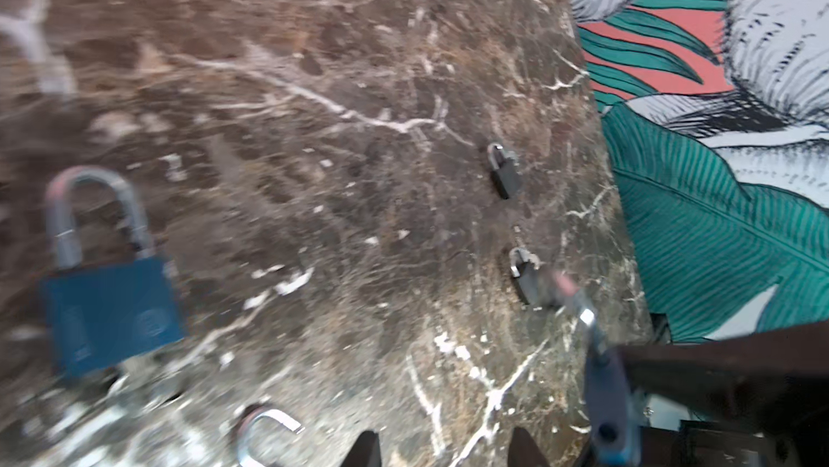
Prompt: What length does the closed blue padlock have?
Response: roughly 75 mm

